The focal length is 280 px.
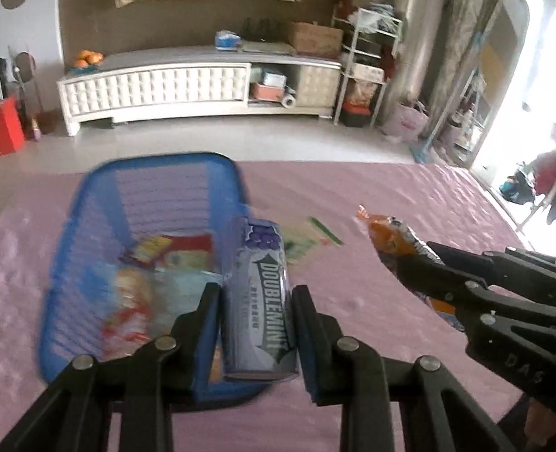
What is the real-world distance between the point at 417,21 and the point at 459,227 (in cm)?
162.2

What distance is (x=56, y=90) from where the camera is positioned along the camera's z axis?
1282mm

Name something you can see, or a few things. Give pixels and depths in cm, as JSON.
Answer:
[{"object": "blue basket", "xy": [83, 204], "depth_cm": 24.1}, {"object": "pink tablecloth", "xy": [311, 447], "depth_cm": 22.2}, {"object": "Doublemint gum pack", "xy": [261, 299], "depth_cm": 10.9}]

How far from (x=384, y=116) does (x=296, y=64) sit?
745 mm

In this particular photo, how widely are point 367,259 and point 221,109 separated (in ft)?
4.599

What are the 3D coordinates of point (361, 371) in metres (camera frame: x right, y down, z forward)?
(0.024, 0.040, 0.066)

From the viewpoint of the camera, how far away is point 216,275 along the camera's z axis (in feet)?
1.010

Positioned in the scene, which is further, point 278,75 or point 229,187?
point 278,75

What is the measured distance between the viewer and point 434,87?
5.283 feet

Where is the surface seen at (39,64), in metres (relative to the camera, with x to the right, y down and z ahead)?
(-1.562, -1.077, 1.084)

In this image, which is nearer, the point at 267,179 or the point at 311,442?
the point at 311,442

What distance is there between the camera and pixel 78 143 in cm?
125.5

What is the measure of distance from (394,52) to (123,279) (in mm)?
1863

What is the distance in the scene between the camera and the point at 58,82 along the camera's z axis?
1038 millimetres

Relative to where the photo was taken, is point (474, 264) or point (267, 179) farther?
point (267, 179)

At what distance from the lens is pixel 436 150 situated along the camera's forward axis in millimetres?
1733

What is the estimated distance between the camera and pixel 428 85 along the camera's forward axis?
1635 mm

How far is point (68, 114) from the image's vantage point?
47.36 inches
